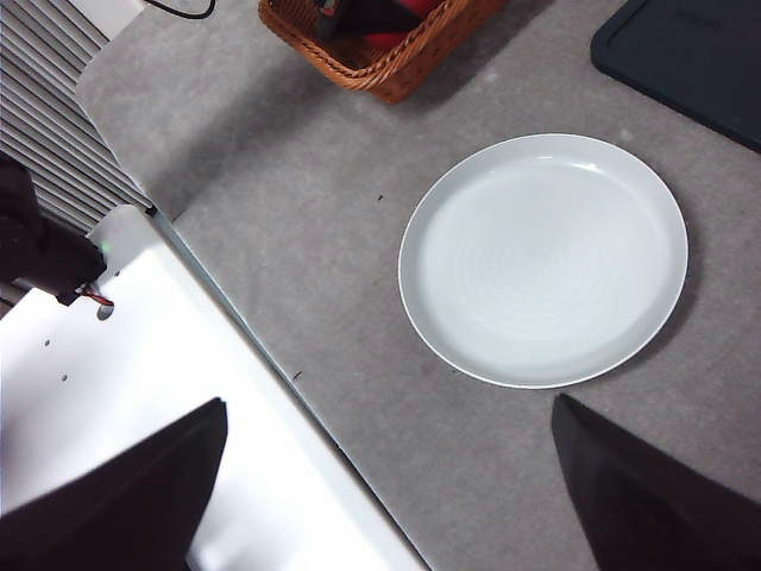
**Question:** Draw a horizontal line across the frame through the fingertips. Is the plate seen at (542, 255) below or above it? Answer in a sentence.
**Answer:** The plate seen at (542, 255) appears above the fingertips in the frame.

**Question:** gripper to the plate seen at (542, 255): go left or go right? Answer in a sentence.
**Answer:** With respect to the fingers, the plate seen at (542, 255) is located on the right.

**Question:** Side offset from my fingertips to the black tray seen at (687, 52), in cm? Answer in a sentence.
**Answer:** With respect to the gripper tips, the lateral displacement of the black tray seen at (687, 52) is 21.3 cm to the right.

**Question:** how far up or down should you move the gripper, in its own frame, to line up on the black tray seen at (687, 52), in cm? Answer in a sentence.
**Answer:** The TCP, moving up or down in the tool frame to center on the black tray seen at (687, 52), needs to go 8.7 cm up.

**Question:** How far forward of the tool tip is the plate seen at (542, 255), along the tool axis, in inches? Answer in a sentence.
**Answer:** Depth-wise, along the approach, the plate seen at (542, 255) lies in front of the fingers by 9.7 in.

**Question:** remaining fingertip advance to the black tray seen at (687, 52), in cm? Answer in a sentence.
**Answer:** The along-axis distance from the fingertips to the black tray seen at (687, 52) works out to 31.5 cm.

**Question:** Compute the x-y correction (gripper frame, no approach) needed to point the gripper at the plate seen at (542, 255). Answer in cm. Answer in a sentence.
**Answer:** The alignment correction needed for the plate seen at (542, 255) in the gripper's own frame is 10.4 cm to the right and 4.3 cm down.

